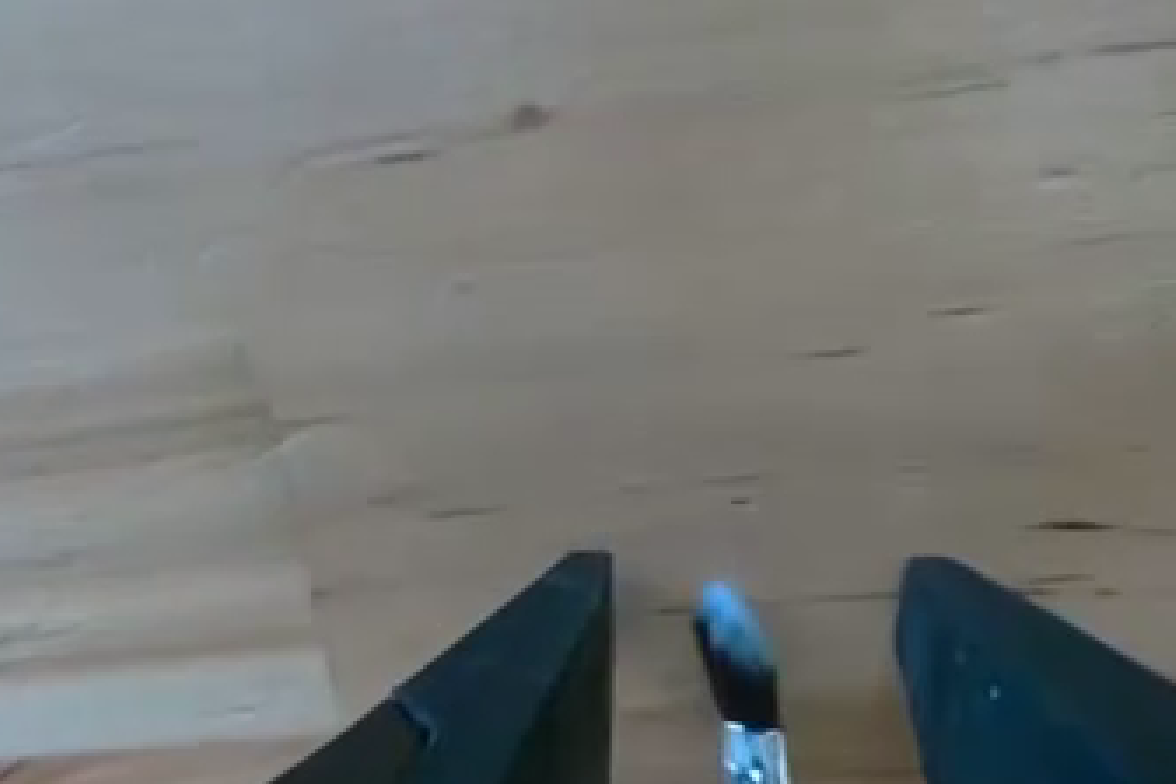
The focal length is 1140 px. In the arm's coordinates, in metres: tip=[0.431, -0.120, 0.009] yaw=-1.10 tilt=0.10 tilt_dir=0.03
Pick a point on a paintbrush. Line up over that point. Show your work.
Paintbrush: pixel (729, 631)
Spot straight below the gripper: (759, 605)
Offset right in the image ≈ -0.003 m
Offset up in the image ≈ -0.001 m
Image right, in the arm's axes = (cos(yaw), sin(yaw)) = (cos(-1.10), sin(-1.10)) = (0.454, -0.891)
Image up, in the arm's axes = (-sin(yaw), cos(yaw)) = (0.891, 0.454)
Move = offset right * image right + offset up * image up = -0.003 * (0.454, -0.891) + (-0.001) * (0.891, 0.454) = (-0.002, 0.002) m
Target = tip + move = (0.431, -0.120) + (-0.002, 0.002) = (0.429, -0.118) m
Length of the move = sqrt((-0.002)^2 + 0.002^2) = 0.003 m
Lined up to begin with (within 0.02 m)? 0.003 < 0.02, so yes
